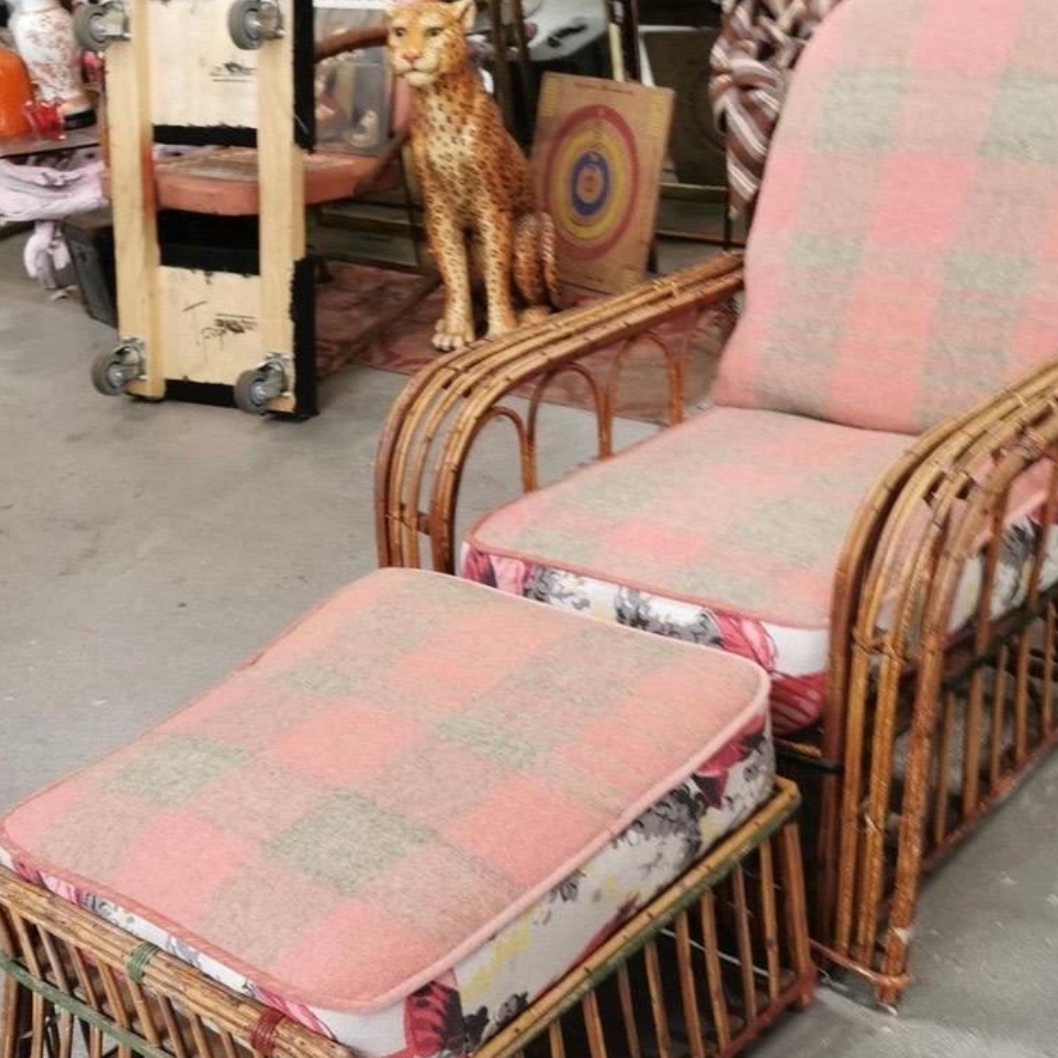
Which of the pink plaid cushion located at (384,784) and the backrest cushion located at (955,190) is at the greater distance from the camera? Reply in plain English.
The farther one is the backrest cushion.
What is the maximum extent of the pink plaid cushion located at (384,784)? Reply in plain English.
I'd guess 0.76 m.
